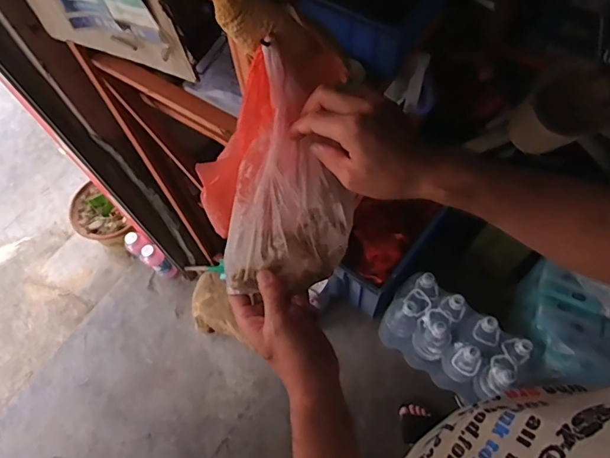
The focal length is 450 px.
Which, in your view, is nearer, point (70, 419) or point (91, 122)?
point (91, 122)

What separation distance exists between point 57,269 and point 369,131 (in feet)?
6.620

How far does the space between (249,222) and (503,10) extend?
1.442m

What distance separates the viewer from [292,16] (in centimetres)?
39.5

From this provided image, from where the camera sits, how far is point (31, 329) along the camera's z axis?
1827 mm

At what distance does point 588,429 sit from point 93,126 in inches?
37.33

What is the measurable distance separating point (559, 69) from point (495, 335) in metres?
0.734

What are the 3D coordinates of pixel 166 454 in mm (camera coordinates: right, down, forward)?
(-462, 753, 1497)

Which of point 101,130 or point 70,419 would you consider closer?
point 101,130

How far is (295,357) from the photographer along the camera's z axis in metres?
0.421

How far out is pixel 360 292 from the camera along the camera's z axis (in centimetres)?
153.2

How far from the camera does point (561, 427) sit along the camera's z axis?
1.020ft

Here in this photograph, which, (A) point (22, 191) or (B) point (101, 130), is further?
(A) point (22, 191)

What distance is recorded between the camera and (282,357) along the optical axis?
42.1 cm

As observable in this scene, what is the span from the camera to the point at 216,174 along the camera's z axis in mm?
459

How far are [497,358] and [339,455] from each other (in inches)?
39.90

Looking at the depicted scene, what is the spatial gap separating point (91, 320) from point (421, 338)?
4.137ft

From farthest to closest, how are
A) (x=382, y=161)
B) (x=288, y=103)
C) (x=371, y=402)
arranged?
(x=371, y=402), (x=288, y=103), (x=382, y=161)

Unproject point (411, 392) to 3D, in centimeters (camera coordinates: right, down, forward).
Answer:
(37.5, 57.6, 158.2)

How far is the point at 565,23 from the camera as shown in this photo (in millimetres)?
1427

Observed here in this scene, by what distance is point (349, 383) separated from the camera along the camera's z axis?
159.6 centimetres

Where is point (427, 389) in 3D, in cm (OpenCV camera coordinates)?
(43.0, 56.3, 157.3)

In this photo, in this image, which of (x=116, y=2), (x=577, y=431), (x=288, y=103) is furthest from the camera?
(x=116, y=2)
